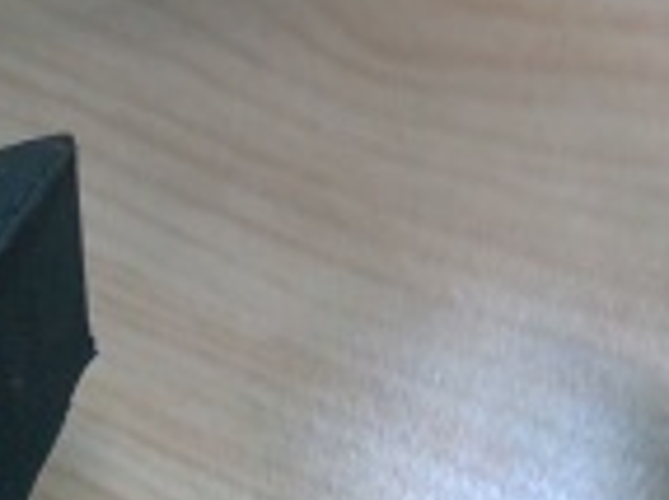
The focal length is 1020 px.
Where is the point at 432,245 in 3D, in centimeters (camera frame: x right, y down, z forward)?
(1.3, -0.1, 13.6)

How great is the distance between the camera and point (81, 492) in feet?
0.40

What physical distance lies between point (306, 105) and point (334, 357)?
40mm

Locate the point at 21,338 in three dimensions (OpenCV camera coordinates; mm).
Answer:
(-25, 7, 82)

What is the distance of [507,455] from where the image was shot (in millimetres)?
121

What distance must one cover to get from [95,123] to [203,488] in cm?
5.7

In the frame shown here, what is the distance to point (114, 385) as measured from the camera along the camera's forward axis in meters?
0.13

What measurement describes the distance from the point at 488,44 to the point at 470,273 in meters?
0.04

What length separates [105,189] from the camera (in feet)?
0.47

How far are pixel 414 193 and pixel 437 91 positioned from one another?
0.02m

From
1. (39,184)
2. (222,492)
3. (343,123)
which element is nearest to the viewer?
(39,184)

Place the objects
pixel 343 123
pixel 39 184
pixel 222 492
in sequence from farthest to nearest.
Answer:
pixel 343 123
pixel 222 492
pixel 39 184

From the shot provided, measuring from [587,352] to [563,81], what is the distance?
43 mm

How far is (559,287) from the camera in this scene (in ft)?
0.43

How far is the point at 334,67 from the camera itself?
152mm

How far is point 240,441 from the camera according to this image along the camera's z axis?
0.12 meters

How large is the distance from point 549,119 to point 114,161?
0.06m

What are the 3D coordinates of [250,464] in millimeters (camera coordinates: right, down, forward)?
(-10, 25, 122)

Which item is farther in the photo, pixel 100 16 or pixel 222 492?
pixel 100 16

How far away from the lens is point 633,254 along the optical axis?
0.437 ft

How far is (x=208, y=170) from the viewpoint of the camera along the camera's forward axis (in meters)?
0.14

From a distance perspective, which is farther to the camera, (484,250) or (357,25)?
(357,25)

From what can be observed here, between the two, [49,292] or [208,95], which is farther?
[208,95]
